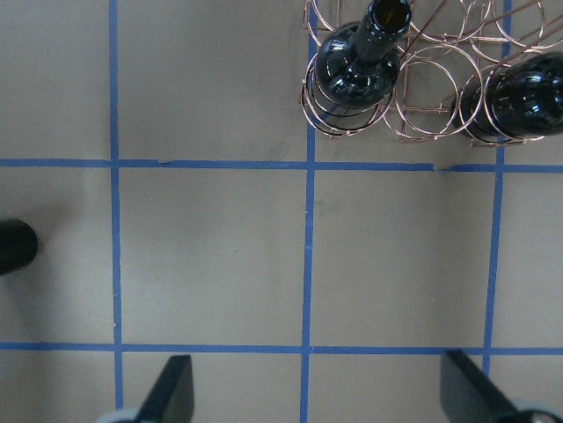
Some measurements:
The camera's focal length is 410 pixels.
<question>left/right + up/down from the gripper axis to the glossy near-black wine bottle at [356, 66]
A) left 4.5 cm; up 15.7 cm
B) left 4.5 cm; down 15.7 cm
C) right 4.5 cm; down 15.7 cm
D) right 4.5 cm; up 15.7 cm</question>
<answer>D</answer>
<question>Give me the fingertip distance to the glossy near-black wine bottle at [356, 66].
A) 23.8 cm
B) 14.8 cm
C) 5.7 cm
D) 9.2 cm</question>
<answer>A</answer>
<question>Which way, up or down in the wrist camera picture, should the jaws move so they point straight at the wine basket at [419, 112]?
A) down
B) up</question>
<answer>B</answer>
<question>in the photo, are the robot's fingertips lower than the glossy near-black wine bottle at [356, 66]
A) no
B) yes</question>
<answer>B</answer>
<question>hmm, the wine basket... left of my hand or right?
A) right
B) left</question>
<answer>A</answer>
